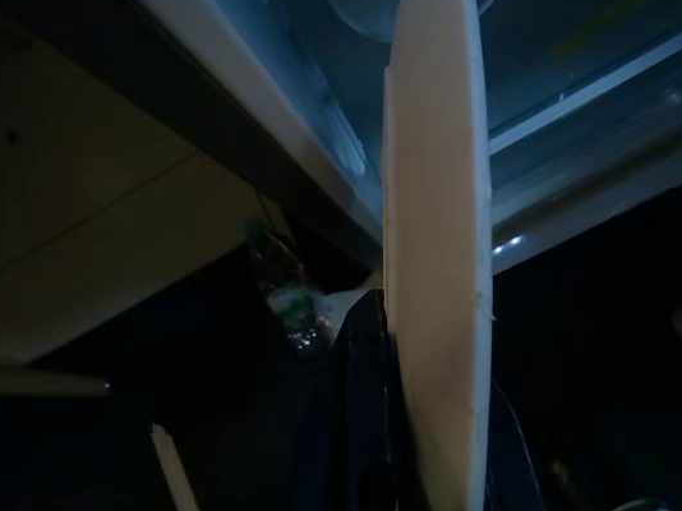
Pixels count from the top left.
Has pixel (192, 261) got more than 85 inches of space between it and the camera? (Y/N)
N.
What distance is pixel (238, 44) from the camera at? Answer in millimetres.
167 millimetres.
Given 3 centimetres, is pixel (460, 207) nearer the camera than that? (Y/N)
N.
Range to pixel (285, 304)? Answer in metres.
0.743 metres.
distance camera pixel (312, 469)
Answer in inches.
2.7 inches.
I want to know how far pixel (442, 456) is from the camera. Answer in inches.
2.6 inches.
